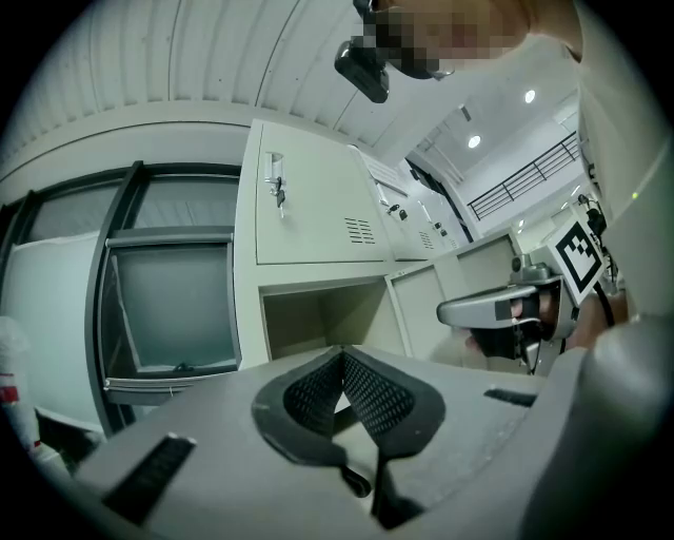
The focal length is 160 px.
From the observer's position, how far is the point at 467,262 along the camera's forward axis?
0.24 metres

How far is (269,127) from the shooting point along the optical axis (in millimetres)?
329

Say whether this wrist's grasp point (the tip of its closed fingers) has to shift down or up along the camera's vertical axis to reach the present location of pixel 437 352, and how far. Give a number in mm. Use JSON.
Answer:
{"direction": "down", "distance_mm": 107}

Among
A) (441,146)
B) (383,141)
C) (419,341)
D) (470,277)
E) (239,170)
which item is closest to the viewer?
(470,277)

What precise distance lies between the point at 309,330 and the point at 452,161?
21.885ft

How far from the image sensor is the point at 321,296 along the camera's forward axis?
0.64 m

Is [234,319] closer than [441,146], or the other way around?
[234,319]

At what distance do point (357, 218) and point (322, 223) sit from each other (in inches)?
3.72

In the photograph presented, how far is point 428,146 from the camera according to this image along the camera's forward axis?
3.52 m

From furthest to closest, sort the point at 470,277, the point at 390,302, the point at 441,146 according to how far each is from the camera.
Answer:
the point at 441,146
the point at 390,302
the point at 470,277

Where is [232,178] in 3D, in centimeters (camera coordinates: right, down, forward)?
(-87.7, -74.6, 107.2)

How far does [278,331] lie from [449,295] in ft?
1.79

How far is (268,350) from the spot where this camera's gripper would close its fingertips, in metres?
0.13

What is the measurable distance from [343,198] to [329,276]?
0.20 meters

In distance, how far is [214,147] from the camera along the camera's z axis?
2.702 feet

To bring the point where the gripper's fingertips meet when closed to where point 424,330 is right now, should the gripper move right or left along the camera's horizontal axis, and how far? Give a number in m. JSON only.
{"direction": "right", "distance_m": 0.161}

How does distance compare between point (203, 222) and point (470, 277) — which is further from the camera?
point (203, 222)

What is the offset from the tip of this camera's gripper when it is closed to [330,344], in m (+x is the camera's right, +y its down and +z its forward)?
(-0.040, 0.244, 0.482)

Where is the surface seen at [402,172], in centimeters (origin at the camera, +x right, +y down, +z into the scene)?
(92.1, -138.1, 198.8)

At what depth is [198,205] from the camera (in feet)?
3.03

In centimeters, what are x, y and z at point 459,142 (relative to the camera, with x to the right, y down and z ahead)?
(380.1, -395.5, 347.9)

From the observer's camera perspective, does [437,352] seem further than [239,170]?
No

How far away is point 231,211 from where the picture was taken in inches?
41.02

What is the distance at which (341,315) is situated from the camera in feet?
1.70

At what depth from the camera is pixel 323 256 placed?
0.27m

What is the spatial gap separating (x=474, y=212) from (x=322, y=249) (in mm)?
7179

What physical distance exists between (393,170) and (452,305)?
0.65 m
